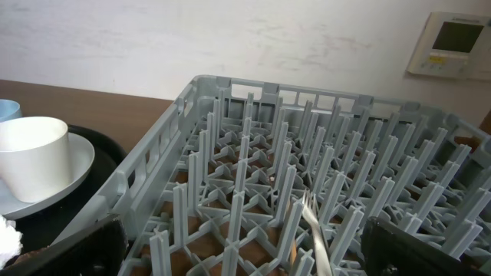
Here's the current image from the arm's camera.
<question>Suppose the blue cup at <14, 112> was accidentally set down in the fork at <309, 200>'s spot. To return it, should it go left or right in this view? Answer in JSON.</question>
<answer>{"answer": "left"}</answer>
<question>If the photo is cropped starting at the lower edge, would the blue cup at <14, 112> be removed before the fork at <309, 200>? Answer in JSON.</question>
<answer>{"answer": "no"}</answer>
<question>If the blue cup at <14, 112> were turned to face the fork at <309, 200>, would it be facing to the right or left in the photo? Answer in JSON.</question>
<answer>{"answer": "right"}</answer>
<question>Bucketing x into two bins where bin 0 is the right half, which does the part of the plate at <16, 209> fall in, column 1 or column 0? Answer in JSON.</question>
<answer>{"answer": "column 1"}</answer>
